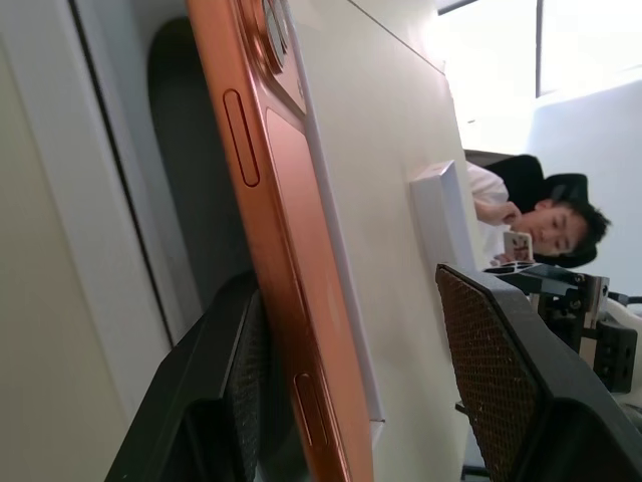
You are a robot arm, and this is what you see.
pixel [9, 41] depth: 3.2 in.
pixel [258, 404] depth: 2.9 in.
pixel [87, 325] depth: 3.5 in.
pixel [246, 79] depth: 2.9 in.
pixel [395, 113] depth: 14.5 in.
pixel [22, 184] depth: 3.2 in.
